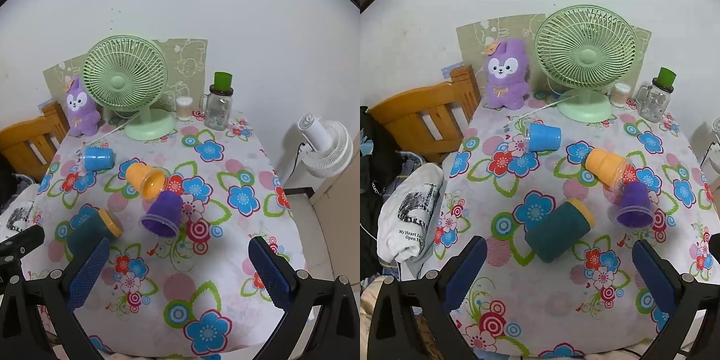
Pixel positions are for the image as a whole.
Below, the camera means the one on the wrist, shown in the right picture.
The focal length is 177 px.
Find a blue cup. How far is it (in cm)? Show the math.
Pixel: (544, 137)
Edge pixels: (529, 137), (561, 140)
Size in the image = √((561 - 529)² + (140 - 137)²) = 32 px
Real size ≈ 7.2 cm
Depth = focal length · real size / size in the image = 177 · 7.2 / 32 = 39.8 cm
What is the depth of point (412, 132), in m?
0.577
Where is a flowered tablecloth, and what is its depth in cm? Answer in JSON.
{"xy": [545, 291], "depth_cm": 26.9}
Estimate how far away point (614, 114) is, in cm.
50.7
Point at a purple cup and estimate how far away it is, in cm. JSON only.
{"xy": [635, 207], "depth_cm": 27.5}
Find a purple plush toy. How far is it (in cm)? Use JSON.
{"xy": [505, 73], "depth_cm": 40.4}
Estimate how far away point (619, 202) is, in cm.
35.7
